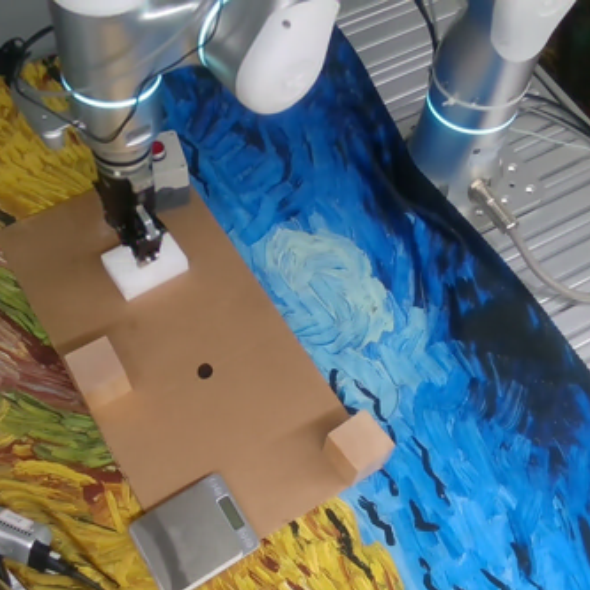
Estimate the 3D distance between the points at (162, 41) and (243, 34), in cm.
8.2
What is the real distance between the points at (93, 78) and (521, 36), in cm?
49.5
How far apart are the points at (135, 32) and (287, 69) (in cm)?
14.4
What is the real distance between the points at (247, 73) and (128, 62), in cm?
11.7
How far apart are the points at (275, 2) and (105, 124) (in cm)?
22.7
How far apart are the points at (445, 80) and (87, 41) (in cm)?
50.0
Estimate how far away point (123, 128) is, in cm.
84.5
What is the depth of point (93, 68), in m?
0.773
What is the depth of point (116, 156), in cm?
88.0
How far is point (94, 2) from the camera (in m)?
0.710
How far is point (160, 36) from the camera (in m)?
0.766
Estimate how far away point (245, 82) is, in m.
0.758
